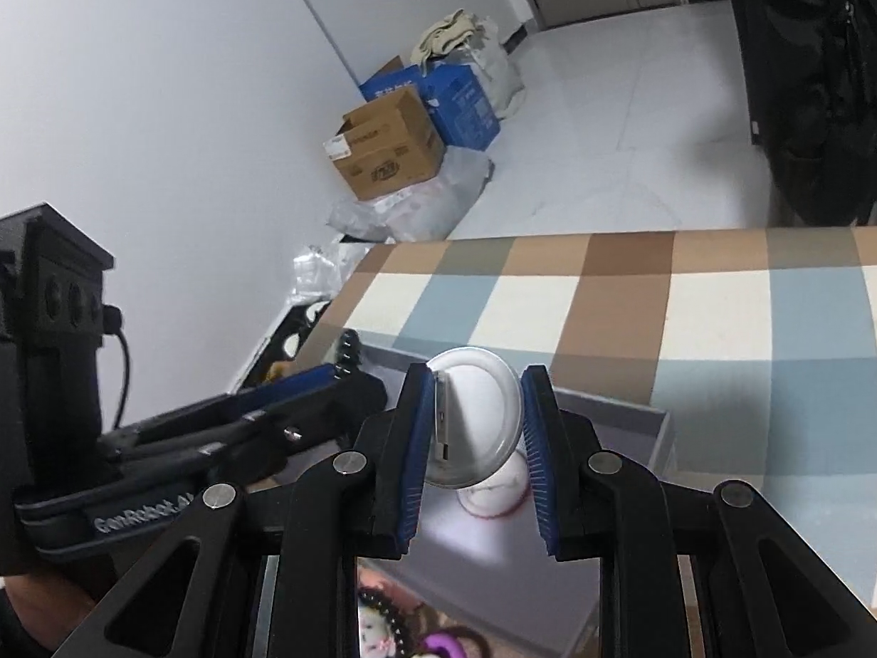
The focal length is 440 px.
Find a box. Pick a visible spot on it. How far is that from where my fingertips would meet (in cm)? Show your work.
Where the fingertips would meet: pixel (483, 385), depth ~ 12.9 cm
Box: pixel (386, 147), depth ~ 112.3 cm
Ahead = object depth - fingertip depth = 112.3 - 12.9 = 99.4 cm
Right of the fingertips ~ -25.0 cm
Down from the fingertips ~ -34.9 cm
Distance = sqrt(ahead**2 + right**2 + down**2) = sqrt(99.4**2 + (-25.0)**2 + (-34.9)**2) = 108.3 cm
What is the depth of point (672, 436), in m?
0.141
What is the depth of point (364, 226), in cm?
119.5
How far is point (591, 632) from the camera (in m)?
0.102
